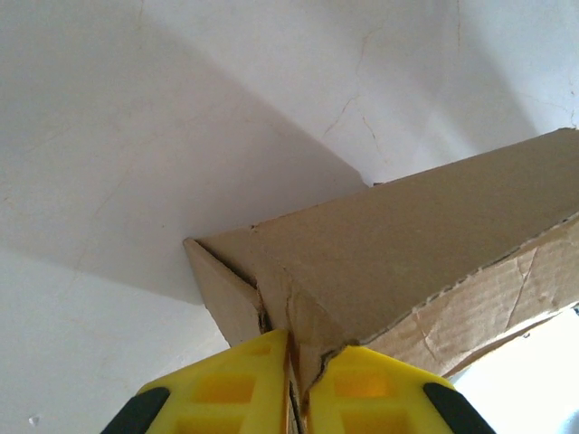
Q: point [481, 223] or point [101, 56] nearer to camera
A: Point [481, 223]
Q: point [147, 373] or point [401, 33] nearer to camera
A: Point [147, 373]
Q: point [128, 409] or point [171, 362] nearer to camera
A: Point [128, 409]
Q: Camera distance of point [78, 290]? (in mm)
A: 213 millimetres
